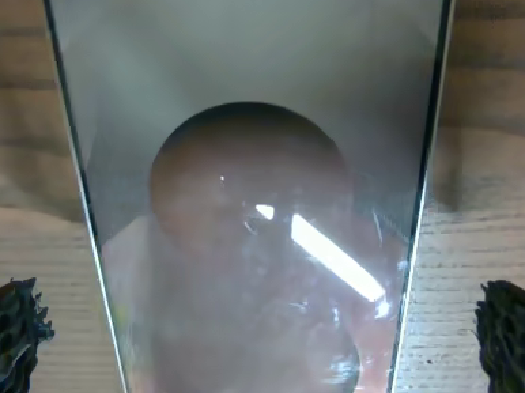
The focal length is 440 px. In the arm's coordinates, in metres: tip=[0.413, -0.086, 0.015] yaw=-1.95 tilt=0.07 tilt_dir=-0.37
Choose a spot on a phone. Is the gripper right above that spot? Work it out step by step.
Phone: pixel (249, 59)
Spot straight below the gripper: (244, 271)
Gap right in the picture ≈ 0.001 m
Gap up in the picture ≈ 0.052 m
Picture right, in the arm's axes = (cos(yaw), sin(yaw)) = (cos(-1.95), sin(-1.95)) = (-0.370, -0.929)
Picture up, in the arm's axes = (-sin(yaw), cos(yaw)) = (0.929, -0.370)
Move = gap right × picture right + gap up × picture up = 0.001 × (-0.370, -0.929) + 0.052 × (0.929, -0.370) = (0.048, -0.020) m
New position = tip + move = (0.413, -0.086) + (0.048, -0.020) = (0.461, -0.106) m
Length of the move = √(0.048² + (-0.020)²) = 0.052 m
Lined up (within 0.02 m)? 0.052 ≥ 0.02, so no
